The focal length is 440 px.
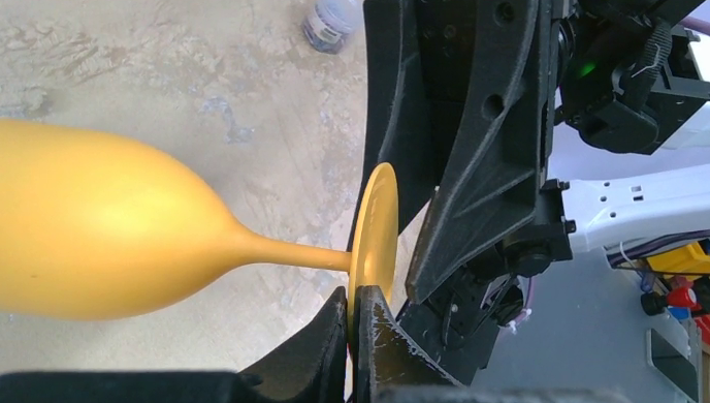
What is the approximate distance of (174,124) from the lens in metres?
0.42

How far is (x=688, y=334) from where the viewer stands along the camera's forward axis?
0.81 metres

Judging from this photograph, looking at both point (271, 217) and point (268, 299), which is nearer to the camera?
point (268, 299)

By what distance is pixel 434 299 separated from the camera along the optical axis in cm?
48.9

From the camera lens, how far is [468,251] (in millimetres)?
191

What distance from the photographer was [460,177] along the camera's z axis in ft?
0.56

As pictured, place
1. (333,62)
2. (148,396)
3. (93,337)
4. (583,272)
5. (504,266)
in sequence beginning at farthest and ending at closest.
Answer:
(583,272) → (333,62) → (504,266) → (93,337) → (148,396)

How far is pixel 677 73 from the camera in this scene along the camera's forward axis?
0.26m

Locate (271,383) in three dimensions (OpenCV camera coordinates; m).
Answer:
(-0.014, 0.030, 0.072)

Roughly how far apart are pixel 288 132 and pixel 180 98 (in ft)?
0.36

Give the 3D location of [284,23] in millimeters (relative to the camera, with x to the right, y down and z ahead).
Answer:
(-84, -214, 548)

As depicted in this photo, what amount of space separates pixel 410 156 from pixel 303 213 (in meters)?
0.27

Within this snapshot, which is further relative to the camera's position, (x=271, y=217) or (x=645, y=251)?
(x=645, y=251)

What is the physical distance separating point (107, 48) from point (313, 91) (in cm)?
20.7

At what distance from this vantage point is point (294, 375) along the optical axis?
77 millimetres

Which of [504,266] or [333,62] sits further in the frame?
[333,62]

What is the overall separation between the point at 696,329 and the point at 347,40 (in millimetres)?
877

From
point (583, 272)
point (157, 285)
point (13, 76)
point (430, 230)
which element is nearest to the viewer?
point (157, 285)

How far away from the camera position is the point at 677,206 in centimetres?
37.6

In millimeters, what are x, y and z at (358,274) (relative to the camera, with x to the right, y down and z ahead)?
(1, 23, 139)

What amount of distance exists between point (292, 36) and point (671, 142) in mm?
420

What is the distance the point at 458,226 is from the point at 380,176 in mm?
45

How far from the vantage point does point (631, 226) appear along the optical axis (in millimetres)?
396
